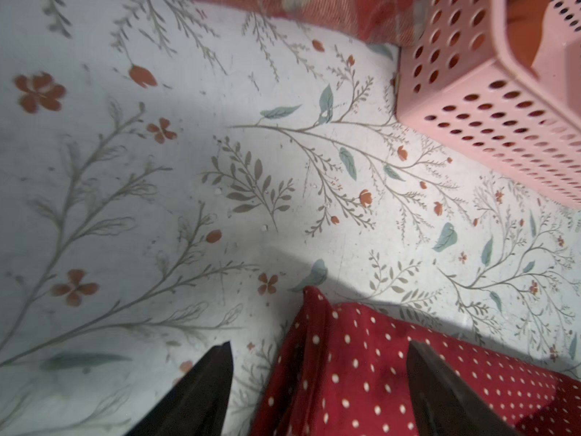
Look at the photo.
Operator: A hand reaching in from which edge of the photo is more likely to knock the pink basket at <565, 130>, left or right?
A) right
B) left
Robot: A)
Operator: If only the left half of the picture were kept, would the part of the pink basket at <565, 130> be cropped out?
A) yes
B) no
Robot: A)
